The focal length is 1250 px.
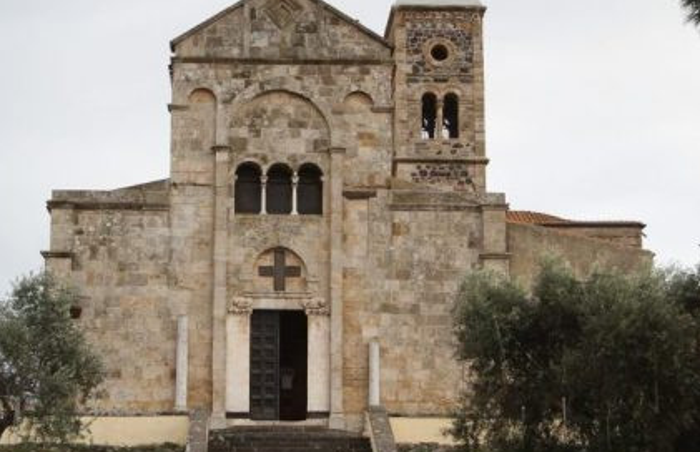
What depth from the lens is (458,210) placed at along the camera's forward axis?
111 ft

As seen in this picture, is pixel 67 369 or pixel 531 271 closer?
pixel 67 369

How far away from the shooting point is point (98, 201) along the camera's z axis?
3293 centimetres

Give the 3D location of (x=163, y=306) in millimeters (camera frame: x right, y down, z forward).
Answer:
(-4879, 2112, 32508)

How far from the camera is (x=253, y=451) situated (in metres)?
28.9

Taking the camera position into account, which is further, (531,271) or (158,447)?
(531,271)

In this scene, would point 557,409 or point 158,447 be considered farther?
point 158,447

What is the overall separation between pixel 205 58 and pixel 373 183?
5684 mm

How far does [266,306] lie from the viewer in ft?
107

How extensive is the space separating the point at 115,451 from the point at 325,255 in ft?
25.7

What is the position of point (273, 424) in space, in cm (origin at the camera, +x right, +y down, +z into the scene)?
(-194, 504, 3142)

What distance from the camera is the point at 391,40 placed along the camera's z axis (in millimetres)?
53807

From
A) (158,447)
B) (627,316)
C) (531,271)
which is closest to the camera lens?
(627,316)

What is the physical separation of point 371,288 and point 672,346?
12.5 meters

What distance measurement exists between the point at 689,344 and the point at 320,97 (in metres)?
15.2

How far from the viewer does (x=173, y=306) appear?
32575mm

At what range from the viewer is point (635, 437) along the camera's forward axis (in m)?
21.9

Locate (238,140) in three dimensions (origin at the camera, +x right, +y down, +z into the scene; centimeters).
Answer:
(-302, -232, 3393)

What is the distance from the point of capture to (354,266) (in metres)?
33.2

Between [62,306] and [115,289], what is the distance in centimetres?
984

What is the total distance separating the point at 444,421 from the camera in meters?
30.1

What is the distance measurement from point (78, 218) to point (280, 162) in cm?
558

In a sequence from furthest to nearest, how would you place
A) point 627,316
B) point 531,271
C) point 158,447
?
point 531,271 > point 158,447 > point 627,316
